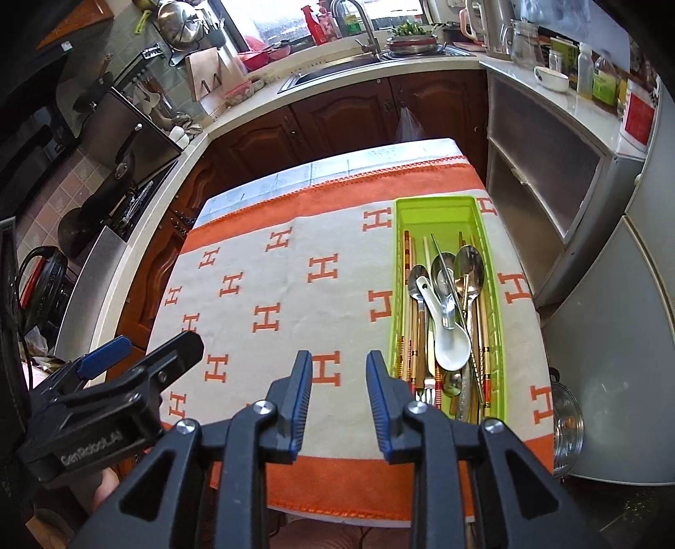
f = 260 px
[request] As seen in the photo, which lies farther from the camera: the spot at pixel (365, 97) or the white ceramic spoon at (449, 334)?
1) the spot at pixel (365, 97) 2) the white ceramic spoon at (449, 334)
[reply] 1) the spot at pixel (365, 97)
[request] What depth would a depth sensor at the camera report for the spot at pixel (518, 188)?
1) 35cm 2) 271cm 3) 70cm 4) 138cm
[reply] 3) 70cm
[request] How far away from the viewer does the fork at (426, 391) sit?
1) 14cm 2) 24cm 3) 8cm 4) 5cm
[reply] 2) 24cm
